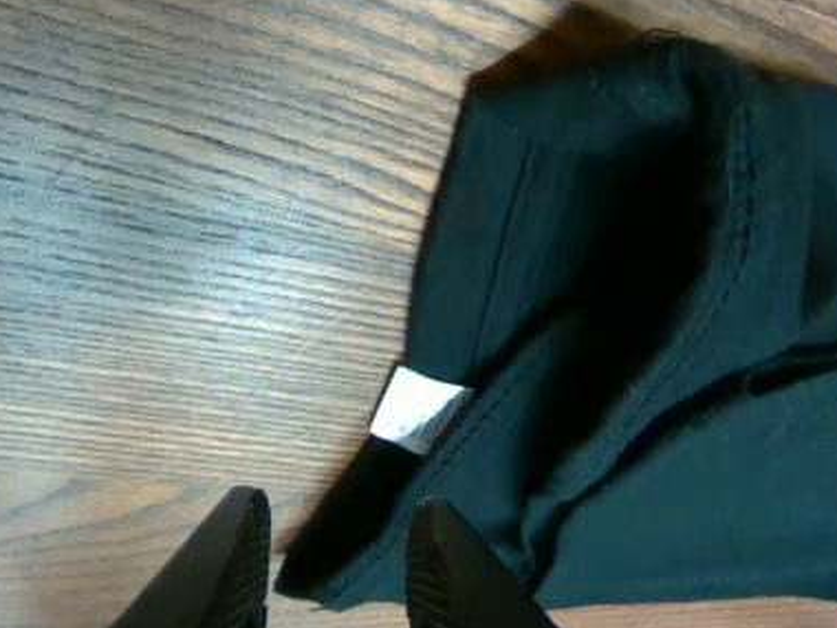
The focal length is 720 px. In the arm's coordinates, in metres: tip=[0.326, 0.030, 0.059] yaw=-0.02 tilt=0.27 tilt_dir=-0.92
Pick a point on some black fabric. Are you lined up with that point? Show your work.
Black fabric: pixel (730, 276)
Going straight down, the gripper lands at: (284, 232)
Error right in the image ~ 0.087 m
Error up in the image ~ -0.003 m
Image right, in the arm's axes = (cos(yaw), sin(yaw)) = (cos(-0.02), sin(-0.02)) = (1.000, -0.020)
Image up, in the arm's axes = (-sin(yaw), cos(yaw)) = (0.020, 1.000)
Move = error right * image right + error up * image up = 0.087 * (1.000, -0.020) + (-0.003) * (0.020, 1.000) = (0.087, -0.005) m
New position = tip + move = (0.326, 0.030) + (0.087, -0.005) = (0.413, 0.025) m
Length of the move = sqrt(0.087**2 + (-0.005)**2) = 0.087 m
Lined up (within 0.02 m)? 0.087 >= 0.02, so no
